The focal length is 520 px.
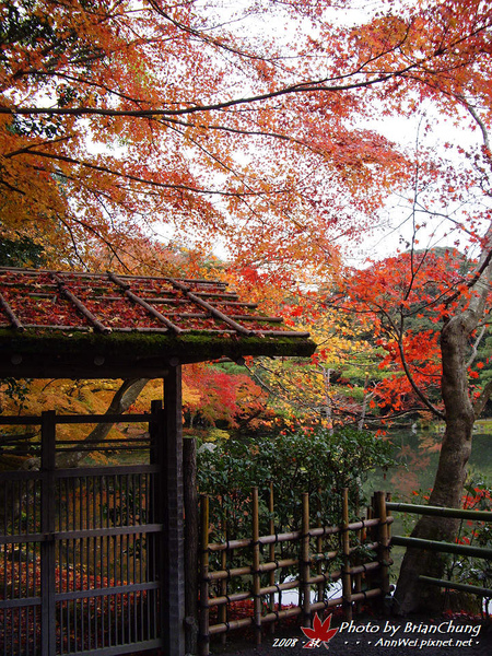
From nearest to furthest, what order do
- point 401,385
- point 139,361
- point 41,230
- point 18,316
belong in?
point 18,316, point 139,361, point 401,385, point 41,230

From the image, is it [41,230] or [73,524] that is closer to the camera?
[73,524]

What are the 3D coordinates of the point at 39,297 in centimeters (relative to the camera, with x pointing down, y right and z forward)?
(-23, -158, 401)

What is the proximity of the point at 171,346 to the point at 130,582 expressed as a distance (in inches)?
87.8

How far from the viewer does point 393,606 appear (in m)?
5.07

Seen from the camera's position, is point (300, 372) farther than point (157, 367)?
Yes

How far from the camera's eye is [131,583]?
4.12 metres

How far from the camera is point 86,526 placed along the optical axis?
397cm

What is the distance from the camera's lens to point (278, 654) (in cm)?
422

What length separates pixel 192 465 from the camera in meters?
4.23

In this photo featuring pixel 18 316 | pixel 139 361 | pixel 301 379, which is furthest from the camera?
pixel 301 379

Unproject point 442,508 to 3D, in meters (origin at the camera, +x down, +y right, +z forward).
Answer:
(1.66, 1.80, 4.79)

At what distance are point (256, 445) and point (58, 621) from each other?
221 centimetres

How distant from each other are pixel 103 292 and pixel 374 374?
9443 mm

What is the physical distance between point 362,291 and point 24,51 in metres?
4.66

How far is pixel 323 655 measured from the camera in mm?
4215

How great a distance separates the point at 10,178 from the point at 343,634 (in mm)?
6088

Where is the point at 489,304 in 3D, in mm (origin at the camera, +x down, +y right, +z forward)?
(-272, 2811, 6035)

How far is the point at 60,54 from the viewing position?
6.69 metres

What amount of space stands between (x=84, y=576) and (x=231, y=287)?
193 inches

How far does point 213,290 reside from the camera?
517 centimetres

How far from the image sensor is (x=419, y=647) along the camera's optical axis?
14.3ft

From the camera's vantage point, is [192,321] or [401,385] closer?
[192,321]
